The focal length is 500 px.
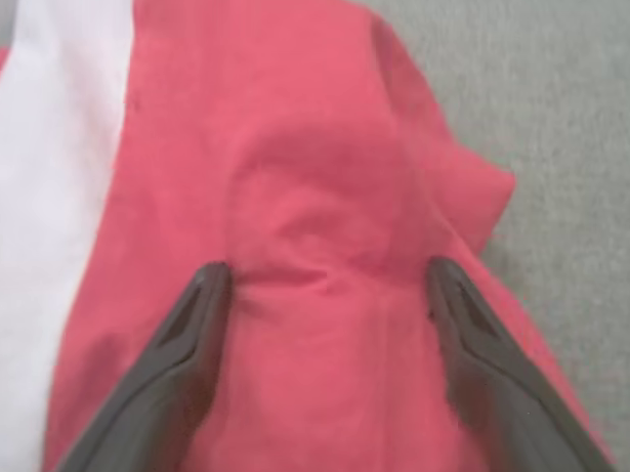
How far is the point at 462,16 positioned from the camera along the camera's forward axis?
0.558 ft

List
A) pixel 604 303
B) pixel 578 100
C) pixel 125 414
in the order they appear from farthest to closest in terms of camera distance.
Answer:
pixel 578 100 > pixel 604 303 > pixel 125 414

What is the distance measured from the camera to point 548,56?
156 mm

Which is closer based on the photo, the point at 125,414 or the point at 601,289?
the point at 125,414

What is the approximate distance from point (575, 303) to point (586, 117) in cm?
6.0

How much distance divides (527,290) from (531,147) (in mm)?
44

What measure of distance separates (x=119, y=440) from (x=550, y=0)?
0.617 ft

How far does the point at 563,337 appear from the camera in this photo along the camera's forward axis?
110 millimetres

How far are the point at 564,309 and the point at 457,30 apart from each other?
0.102 metres

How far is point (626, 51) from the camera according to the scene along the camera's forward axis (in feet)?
0.509

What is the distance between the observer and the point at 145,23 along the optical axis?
0.407ft

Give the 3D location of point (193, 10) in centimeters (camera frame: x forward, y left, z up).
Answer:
(12.0, 2.9, 5.4)

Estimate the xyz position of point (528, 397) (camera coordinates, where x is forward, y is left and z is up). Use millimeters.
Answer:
(71, -31, -23)

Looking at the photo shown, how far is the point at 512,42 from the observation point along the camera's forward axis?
0.528 ft

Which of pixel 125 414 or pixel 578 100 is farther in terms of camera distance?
pixel 578 100

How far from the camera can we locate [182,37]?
0.120 metres

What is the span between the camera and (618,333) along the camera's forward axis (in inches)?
4.30

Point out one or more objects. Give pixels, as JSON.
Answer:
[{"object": "red garment", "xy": [246, 108]}]
